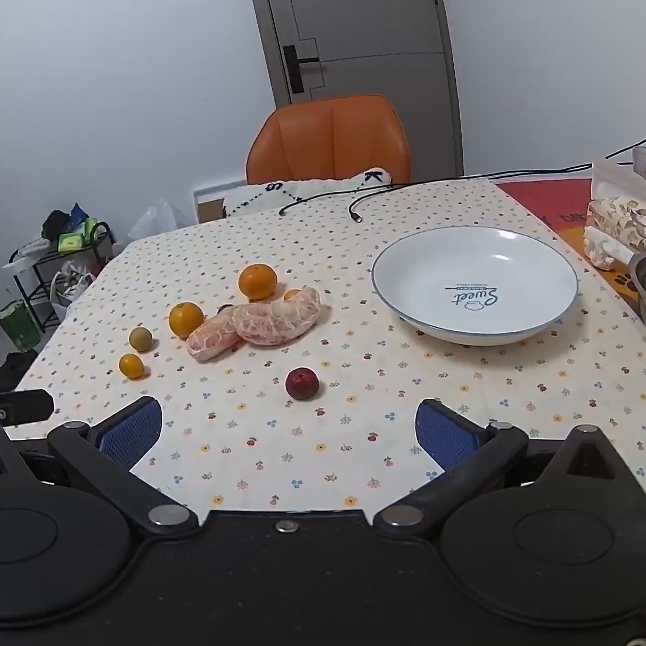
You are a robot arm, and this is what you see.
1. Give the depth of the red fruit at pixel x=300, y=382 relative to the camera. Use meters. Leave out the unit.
0.309
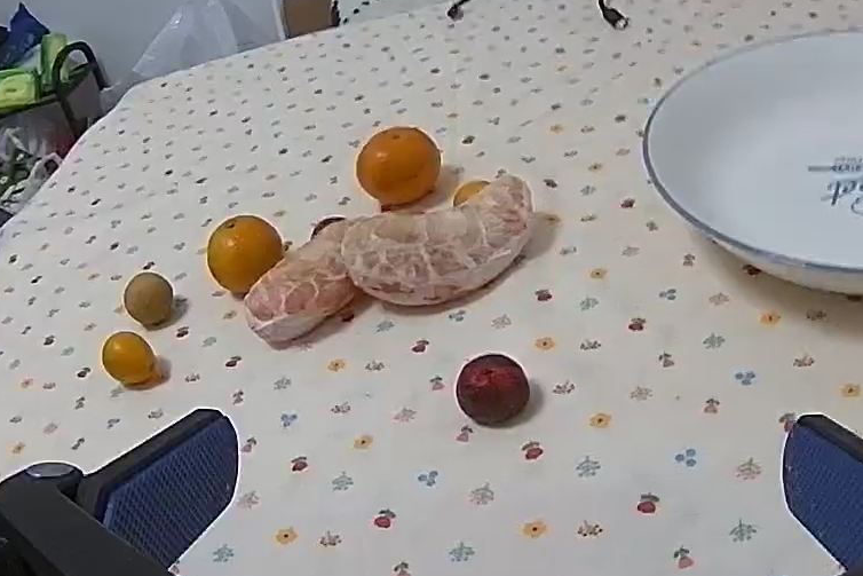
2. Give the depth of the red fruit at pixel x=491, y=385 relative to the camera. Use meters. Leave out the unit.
0.302
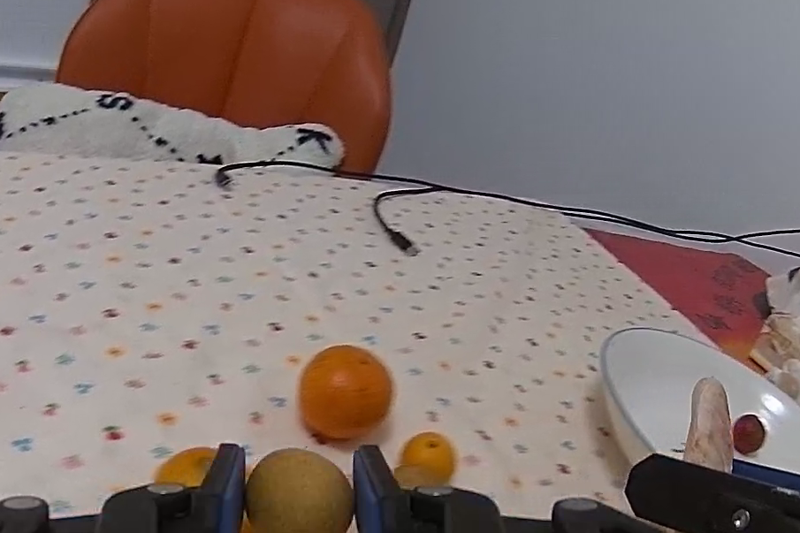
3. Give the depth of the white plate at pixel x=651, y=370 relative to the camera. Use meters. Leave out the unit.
0.383
